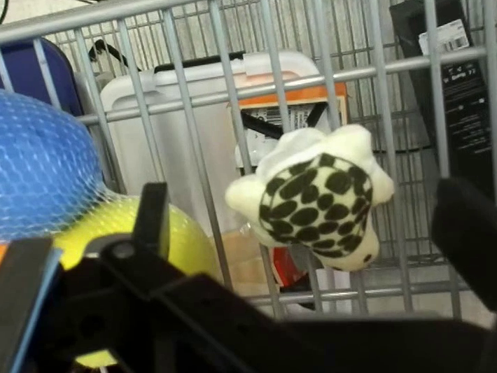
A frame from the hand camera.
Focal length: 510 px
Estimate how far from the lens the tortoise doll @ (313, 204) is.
0.192 meters
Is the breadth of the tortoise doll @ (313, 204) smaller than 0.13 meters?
Yes
